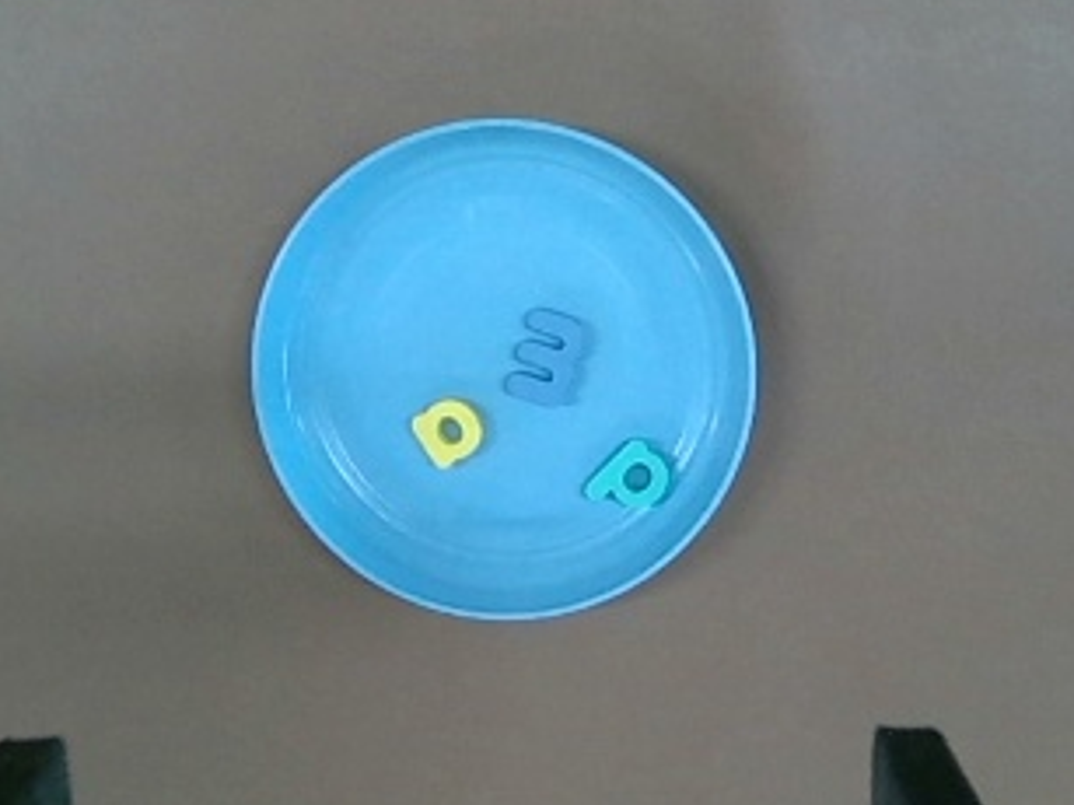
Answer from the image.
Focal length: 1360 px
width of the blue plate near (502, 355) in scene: 7.7in
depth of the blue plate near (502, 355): 21.6in
